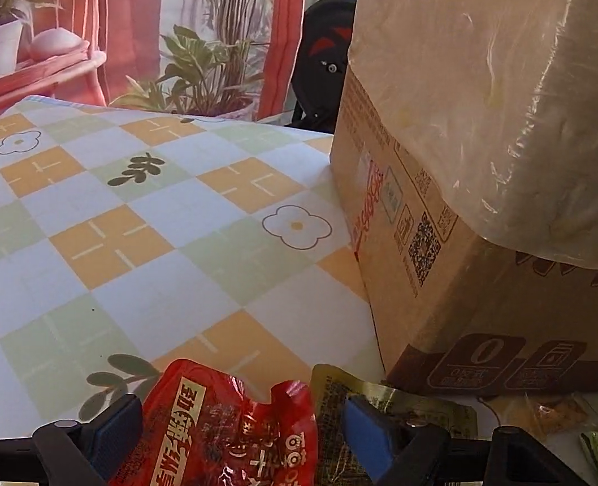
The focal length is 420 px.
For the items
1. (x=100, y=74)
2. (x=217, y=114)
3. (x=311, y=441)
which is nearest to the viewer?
(x=311, y=441)

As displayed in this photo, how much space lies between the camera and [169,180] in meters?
0.28

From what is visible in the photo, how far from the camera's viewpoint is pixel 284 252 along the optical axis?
0.24 m

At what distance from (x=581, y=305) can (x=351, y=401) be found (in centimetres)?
10.7

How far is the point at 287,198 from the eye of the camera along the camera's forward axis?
0.28 meters

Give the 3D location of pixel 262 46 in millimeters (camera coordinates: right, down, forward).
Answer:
(-68, -444, 874)

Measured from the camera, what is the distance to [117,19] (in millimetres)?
581

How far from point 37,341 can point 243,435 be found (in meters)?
0.11

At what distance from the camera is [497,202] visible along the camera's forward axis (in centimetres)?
10.9

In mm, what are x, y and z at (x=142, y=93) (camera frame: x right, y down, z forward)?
(-278, -285, 709)

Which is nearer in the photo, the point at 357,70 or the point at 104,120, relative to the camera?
the point at 357,70

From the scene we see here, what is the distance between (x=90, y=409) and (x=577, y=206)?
0.19 meters

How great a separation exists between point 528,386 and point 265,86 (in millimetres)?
907

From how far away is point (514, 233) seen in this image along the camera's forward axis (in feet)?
0.37

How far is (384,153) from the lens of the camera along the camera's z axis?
202 mm

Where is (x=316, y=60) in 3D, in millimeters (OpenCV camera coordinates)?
(67, -551, 1184)

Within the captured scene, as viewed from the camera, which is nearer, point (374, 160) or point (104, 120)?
point (374, 160)

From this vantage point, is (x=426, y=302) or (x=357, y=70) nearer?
(x=426, y=302)

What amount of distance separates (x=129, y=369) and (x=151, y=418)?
0.04 meters

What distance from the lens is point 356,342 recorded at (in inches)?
7.81

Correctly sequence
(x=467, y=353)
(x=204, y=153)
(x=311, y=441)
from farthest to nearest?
(x=204, y=153) > (x=467, y=353) > (x=311, y=441)

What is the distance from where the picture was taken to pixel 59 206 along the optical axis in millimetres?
240
